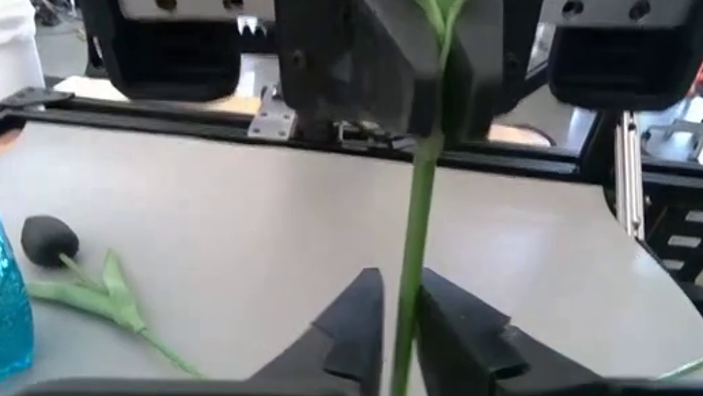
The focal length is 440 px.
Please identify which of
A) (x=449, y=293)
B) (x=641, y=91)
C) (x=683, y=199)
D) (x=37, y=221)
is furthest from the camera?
(x=683, y=199)

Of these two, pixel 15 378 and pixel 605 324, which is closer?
pixel 15 378

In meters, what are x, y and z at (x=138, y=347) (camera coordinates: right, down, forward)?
(-0.145, 0.101, 0.293)

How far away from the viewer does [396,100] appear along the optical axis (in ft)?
0.240

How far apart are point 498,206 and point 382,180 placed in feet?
0.437

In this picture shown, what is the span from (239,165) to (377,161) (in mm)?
162

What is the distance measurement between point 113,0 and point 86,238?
30.5cm

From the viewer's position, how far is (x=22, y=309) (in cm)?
24.5

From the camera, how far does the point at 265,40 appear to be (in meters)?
0.142

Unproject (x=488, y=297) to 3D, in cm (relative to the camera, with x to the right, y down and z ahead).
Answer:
(11.8, 8.5, 37.2)

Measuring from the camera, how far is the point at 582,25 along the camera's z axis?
0.444 feet

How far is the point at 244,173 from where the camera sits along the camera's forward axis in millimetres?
483

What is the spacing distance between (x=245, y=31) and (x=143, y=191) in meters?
0.340

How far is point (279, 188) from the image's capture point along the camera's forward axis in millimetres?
468

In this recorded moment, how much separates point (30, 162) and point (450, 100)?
52.6 cm

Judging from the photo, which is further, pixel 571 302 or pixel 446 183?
pixel 446 183

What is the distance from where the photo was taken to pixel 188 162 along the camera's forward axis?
1.603 ft

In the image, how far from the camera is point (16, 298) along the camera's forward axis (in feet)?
0.788

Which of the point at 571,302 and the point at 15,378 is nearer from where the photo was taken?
the point at 15,378

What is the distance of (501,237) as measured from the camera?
1.461ft

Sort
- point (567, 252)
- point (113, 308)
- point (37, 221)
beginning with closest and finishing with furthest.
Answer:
1. point (113, 308)
2. point (37, 221)
3. point (567, 252)

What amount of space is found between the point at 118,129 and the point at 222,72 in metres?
0.450

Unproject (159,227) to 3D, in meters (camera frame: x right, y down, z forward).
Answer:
(-0.172, 0.027, 0.396)
